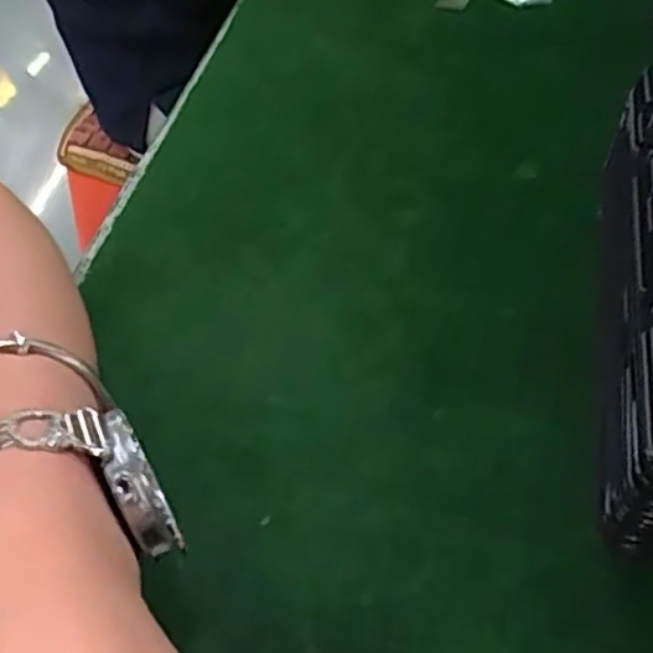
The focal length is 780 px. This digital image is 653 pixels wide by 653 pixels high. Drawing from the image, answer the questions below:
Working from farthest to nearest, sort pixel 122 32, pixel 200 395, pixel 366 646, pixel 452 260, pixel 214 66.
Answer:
pixel 122 32
pixel 214 66
pixel 452 260
pixel 200 395
pixel 366 646

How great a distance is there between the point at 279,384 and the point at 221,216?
0.388ft

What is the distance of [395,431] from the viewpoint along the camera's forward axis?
0.297 metres

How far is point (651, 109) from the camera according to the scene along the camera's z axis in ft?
1.123

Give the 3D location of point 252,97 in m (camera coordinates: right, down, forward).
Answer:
(-0.045, -0.136, 0.481)

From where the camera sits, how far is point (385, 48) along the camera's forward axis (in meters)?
0.490

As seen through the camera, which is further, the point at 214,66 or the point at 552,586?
the point at 214,66

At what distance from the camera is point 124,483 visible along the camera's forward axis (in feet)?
0.676

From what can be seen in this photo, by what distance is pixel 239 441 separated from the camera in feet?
0.970

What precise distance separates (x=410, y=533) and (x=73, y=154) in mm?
772

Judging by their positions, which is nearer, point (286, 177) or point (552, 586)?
point (552, 586)

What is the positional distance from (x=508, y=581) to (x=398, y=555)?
0.121 feet

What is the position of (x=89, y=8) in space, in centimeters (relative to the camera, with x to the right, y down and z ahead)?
(-22.5, -30.0, 76.0)

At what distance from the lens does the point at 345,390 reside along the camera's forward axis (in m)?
0.314

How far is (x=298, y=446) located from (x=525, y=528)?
0.087 metres

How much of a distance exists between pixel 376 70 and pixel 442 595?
33.3 cm

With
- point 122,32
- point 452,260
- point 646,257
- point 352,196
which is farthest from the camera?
point 122,32

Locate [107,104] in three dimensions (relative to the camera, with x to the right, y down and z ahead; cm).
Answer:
(-23.5, -23.6, 85.0)

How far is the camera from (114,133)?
2.805 feet

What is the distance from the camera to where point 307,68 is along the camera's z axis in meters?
0.501

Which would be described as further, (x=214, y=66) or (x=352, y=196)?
(x=214, y=66)

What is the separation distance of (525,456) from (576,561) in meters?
0.044

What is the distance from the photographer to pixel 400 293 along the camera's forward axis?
0.346 metres
